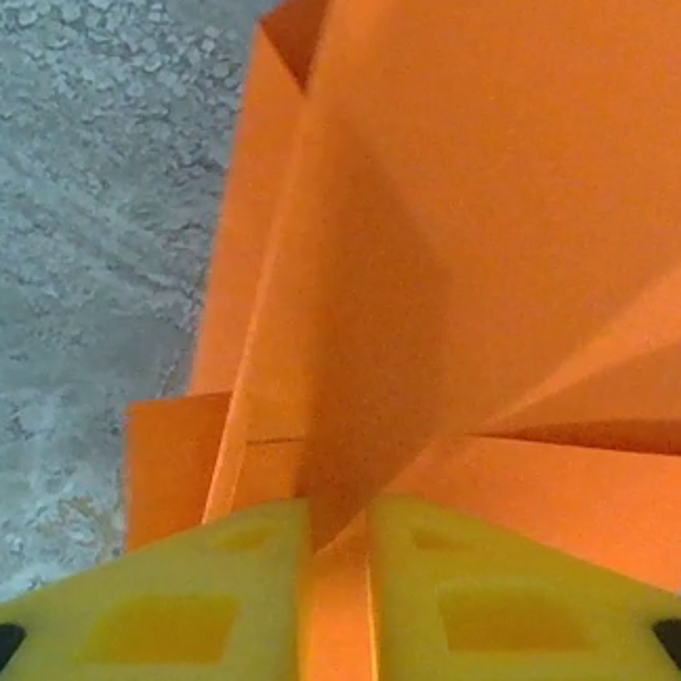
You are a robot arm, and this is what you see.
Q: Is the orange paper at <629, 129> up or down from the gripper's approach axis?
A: Move up.
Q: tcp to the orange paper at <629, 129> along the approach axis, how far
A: 0.016 m more.
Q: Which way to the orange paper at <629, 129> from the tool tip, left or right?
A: Right for the orange paper at <629, 129>.
